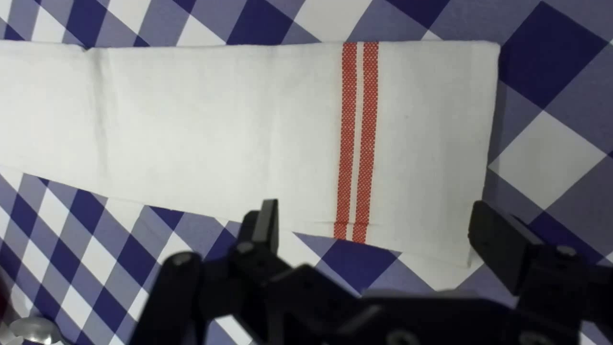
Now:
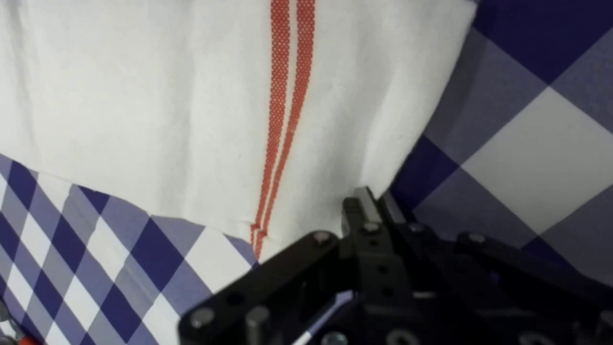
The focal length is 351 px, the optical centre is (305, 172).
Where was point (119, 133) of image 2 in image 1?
[199, 159]
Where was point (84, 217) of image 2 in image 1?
[155, 234]
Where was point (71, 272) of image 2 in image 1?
[137, 285]
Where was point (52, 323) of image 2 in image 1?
[113, 336]
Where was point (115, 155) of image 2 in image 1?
[194, 177]
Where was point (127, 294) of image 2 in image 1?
hidden
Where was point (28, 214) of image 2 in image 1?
[91, 238]
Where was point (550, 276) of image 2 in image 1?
on the gripper
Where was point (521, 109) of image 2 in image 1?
[526, 126]
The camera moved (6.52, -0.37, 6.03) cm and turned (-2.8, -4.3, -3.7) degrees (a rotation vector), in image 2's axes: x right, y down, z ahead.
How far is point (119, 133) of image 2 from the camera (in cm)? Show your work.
In image 1: (199, 159)
Lens distortion: small
With the camera's turn undone = (199, 159) rotated by (2.8, 4.3, 3.7) degrees = (228, 136)
Shift in x = 228 - 119 = 109 px
Pixels from centre = 228 - 305 = -77 px
Depth = (focal length × move right - pixels from centre × move ahead) / shift = (351 × 6.52 - (-77) × 6.03) / 109 = (2288.52 - (-464.31)) / 109 = 2752.83 / 109 = 25.3 cm
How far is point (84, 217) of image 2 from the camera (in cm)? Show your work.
In image 1: (155, 234)
Lens distortion: small
With the camera's turn undone = (155, 234) rotated by (2.8, 4.3, 3.7) degrees = (183, 206)
Shift in x = 183 - 84 = 99 px
Pixels from centre = 183 - 305 = -122 px
Depth = (focal length × move right - pixels from centre × move ahead) / shift = (351 × 6.52 - (-122) × 6.03) / 99 = (2288.52 - (-735.66)) / 99 = 3024.18 / 99 = 30.5 cm
